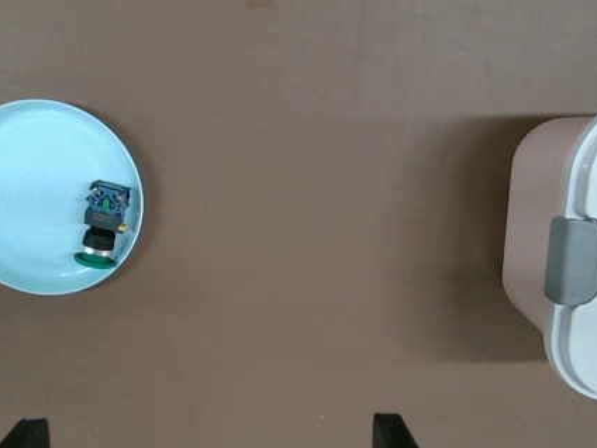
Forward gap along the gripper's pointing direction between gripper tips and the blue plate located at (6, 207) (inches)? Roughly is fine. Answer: 14 in
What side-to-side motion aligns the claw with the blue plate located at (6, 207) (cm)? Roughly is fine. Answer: 22 cm left
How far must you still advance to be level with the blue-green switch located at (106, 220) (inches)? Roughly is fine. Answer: 13 in
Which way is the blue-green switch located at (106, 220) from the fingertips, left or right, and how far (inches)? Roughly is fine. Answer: 5 in left
